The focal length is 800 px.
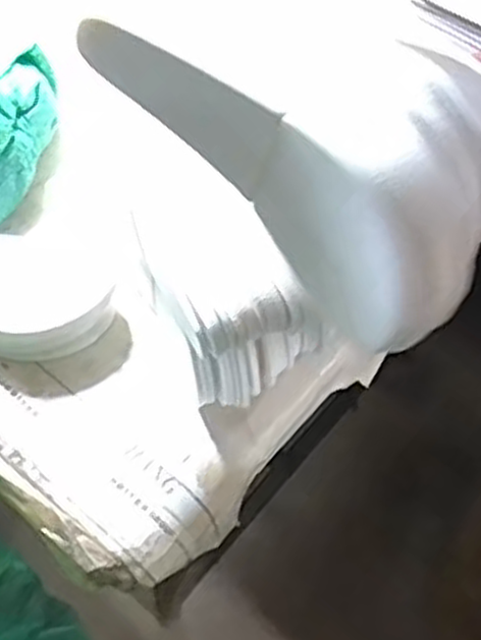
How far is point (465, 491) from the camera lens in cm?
149.0

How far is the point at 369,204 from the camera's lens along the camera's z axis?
1.271 ft

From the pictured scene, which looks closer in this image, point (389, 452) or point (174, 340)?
point (174, 340)

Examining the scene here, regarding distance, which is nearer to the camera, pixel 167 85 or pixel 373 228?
pixel 373 228

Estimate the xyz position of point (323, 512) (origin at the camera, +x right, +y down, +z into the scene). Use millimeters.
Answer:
(154, 354, 1504)

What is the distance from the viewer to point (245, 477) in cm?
64.0

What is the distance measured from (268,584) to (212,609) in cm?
13.9

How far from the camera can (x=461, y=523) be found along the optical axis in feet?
4.889

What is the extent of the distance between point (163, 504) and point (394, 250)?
0.979ft

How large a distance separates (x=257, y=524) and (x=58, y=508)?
3.072ft

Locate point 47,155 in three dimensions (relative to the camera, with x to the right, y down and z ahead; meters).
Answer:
(-0.182, -0.156, 0.743)

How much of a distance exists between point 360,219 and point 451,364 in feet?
3.725

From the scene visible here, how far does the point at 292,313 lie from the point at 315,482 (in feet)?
3.392

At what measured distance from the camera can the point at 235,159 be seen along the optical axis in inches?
17.30

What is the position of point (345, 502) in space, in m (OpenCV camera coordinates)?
(0.196, 0.337, 1.506)

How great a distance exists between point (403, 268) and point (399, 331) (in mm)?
39

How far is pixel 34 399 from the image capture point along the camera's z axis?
630mm

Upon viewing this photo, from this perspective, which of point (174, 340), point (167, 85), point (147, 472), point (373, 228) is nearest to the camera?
point (373, 228)

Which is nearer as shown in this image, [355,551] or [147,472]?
[147,472]

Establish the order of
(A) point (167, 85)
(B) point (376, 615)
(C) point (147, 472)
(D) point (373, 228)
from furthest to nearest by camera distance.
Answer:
1. (B) point (376, 615)
2. (C) point (147, 472)
3. (A) point (167, 85)
4. (D) point (373, 228)

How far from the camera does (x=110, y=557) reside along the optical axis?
1.904ft

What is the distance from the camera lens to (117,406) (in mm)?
630

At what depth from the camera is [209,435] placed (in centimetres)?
62.8
